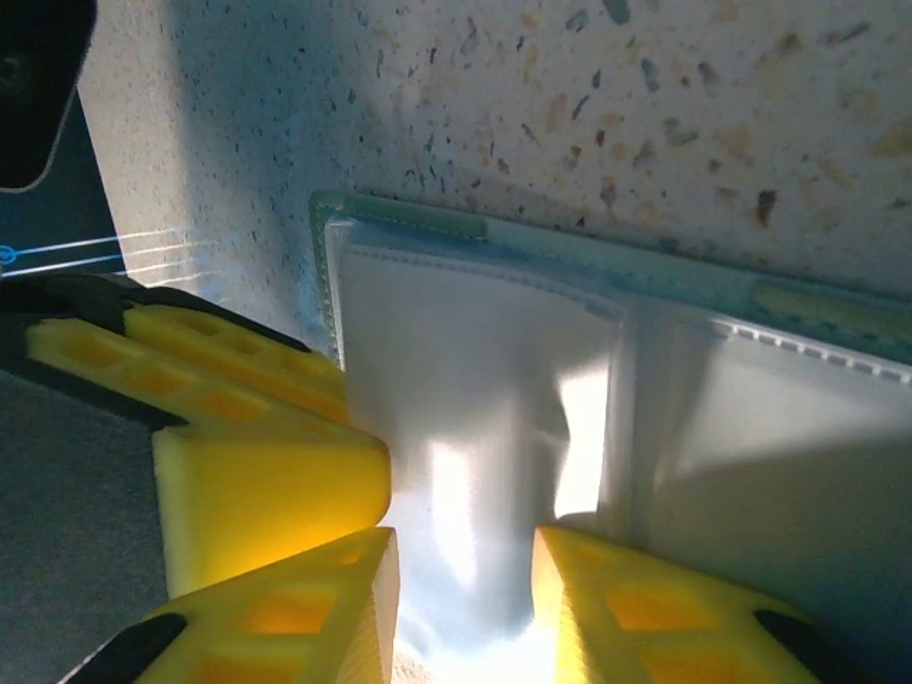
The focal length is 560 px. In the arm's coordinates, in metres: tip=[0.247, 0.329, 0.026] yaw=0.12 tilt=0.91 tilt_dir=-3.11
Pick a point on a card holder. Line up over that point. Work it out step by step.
Card holder: pixel (798, 428)
Going straight down, the gripper lands at: (503, 533)
Gap right in the picture ≈ 0.039 m
Gap up in the picture ≈ 0.037 m
Picture right, in the arm's axes = (cos(yaw), sin(yaw)) = (cos(0.12), sin(0.12)) = (0.993, 0.120)
Picture up, in the arm's axes = (-sin(yaw), cos(yaw)) = (-0.120, 0.993)
Move = gap right × picture right + gap up × picture up = 0.039 × (0.993, 0.120) + 0.037 × (-0.120, 0.993) = (0.034, 0.041) m
New position = tip + move = (0.247, 0.329) + (0.034, 0.041) = (0.281, 0.370) m
Distance to move = √(0.034² + 0.041²) = 0.053 m
Lined up already (within 0.02 m)? 0.053 ≥ 0.02, so no
